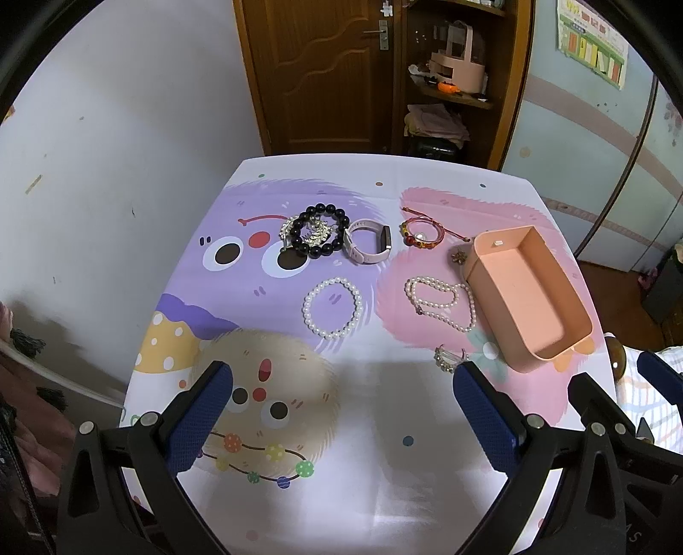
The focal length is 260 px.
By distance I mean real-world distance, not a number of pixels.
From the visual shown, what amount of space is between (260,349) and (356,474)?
167 millimetres

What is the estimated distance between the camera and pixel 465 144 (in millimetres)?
1053

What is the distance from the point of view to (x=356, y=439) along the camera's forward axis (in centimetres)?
22.0

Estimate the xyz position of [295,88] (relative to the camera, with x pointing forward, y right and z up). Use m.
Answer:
(1.224, -0.265, 1.213)

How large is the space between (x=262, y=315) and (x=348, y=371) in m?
0.120

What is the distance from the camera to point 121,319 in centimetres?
66.8

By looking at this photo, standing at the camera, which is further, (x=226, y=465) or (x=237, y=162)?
(x=237, y=162)

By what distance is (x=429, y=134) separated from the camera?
1.042 m

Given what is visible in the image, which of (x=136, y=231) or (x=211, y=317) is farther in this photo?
(x=136, y=231)

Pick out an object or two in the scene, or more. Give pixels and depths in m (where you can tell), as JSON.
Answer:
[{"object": "black bead bracelet", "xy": [322, 231]}, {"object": "gold hair clip", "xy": [448, 357], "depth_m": 0.260}, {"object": "cartoon-print cloth", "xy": [384, 427], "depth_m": 0.225}, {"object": "pearl necklace", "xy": [442, 301]}, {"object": "wooden door", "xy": [316, 72], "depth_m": 1.128}, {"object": "empty peach tray", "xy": [568, 314]}]

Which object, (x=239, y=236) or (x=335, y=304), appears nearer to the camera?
(x=335, y=304)

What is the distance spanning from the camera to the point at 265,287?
323mm

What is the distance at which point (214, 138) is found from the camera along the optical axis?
1039 mm

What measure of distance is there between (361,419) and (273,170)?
18.52 inches

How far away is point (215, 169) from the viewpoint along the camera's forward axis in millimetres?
1117

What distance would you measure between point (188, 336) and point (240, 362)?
8.6 centimetres

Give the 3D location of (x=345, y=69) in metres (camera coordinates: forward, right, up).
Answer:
(1.100, 0.033, 1.248)

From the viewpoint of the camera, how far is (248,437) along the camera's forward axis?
0.728ft
